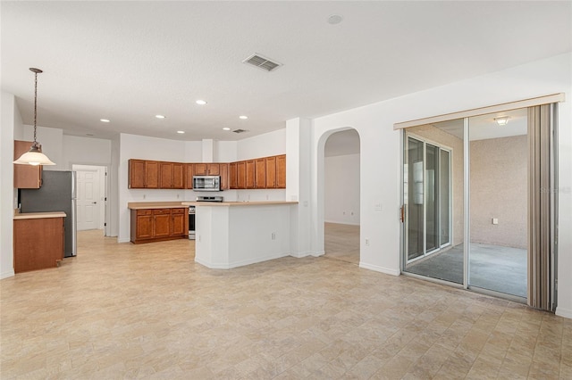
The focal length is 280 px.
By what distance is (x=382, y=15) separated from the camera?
2297 mm

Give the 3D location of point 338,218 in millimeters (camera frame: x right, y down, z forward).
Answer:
(2191, 1180, 11648)

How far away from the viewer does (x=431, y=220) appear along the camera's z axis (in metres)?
4.37

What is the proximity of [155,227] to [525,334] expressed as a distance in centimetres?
709

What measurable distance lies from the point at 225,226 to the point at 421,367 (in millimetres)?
3431

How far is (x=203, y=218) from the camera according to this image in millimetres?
5027

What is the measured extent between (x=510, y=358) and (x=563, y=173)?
2.02 m

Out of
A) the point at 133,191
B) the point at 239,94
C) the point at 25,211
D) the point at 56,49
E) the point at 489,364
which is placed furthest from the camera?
the point at 133,191

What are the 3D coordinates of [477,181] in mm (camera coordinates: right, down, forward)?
(2545, -113, 3689)

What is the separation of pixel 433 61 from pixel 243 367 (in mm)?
3565

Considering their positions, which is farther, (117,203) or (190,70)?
(117,203)

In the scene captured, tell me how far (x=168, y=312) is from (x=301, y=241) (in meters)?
3.03

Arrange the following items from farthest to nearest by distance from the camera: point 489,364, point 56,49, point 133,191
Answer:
point 133,191 → point 56,49 → point 489,364

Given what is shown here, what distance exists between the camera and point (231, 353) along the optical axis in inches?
89.0

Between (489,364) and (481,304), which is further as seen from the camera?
(481,304)

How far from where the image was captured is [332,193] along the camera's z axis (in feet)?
39.1

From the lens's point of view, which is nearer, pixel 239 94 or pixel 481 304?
pixel 481 304

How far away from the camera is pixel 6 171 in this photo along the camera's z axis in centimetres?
416

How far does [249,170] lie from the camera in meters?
7.28

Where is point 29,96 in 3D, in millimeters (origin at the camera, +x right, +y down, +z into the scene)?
(-3984, -1453, 4324)

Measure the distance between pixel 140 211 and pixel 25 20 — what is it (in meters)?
5.02

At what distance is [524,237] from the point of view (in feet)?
10.9

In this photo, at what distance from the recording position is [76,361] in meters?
2.14
